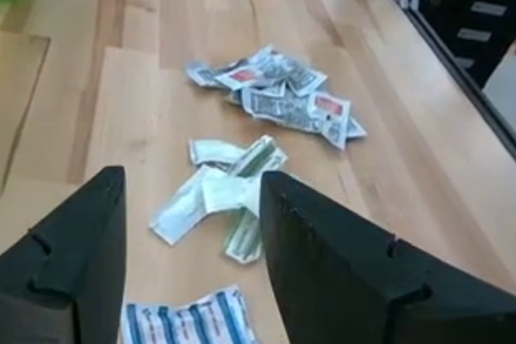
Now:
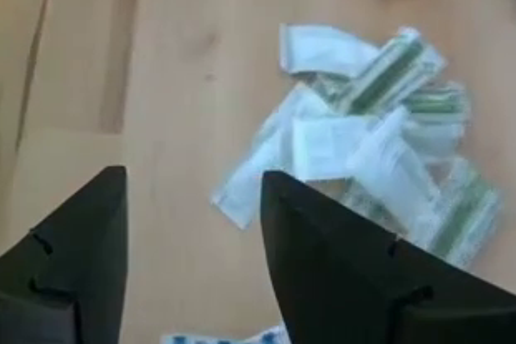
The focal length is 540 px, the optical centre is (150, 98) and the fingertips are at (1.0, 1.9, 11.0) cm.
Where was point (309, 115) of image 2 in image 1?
[212, 179]
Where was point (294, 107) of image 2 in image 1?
[202, 176]
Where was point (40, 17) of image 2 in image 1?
[23, 117]
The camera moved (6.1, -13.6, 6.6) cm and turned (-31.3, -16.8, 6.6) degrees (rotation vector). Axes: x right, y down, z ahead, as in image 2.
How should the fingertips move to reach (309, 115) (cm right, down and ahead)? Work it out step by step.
Same point in image 1: (212, 179)
Lens distortion: small
Without the rotation = (212, 179) rotated by (31.3, 16.8, -6.6) degrees = (391, -157)
Disparity in y = -157 - 115 = -272 px
Pixels from centre = -157 - 98 = -255 px
Depth = (focal length * move down - pixels from centre * move ahead) / disparity = (540 * (-13.6) - (-255) * 6.6) / (-272) = (-7344 - (-1683)) / (-272) = -5661 / (-272) = 20.8 cm
Right of the camera = (x - centre x) * depth / focal length = (309 - 150) * 20.8 / 540 = 6.1 cm
Down from the camera = (y - centre y) * depth / focal length = (115 - 98) * 20.8 / 540 = 0.7 cm
From the fingertips = (right, down, depth) - fingertips = (6.1, 0.7, 20.8) - (1.0, 1.9, 11.0) = (5.1, -1.2, 9.8) cm
Between the fingers? no
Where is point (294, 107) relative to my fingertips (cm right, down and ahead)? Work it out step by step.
Same point in image 1: (202, 176)
Lens distortion: small
Without the rotation = (202, 176) rotated by (31.3, 16.8, -6.6) degrees = (378, -159)
Disparity in y = -159 - 107 = -266 px
Pixels from centre = -159 - 98 = -257 px
Depth = (focal length * move down - pixels from centre * move ahead) / disparity = (540 * (-13.6) - (-257) * 6.6) / (-266) = (-7344 - (-1696.2)) / (-266) = -5647.8 / (-266) = 21.2 cm
Right of the camera = (x - centre x) * depth / focal length = (294 - 150) * 21.2 / 540 = 5.7 cm
Down from the camera = (y - centre y) * depth / focal length = (107 - 98) * 21.2 / 540 = 0.4 cm
From the fingertips = (right, down, depth) - fingertips = (5.7, 0.4, 21.2) - (1.0, 1.9, 11.0) = (4.7, -1.5, 10.2) cm
Between the fingers? no
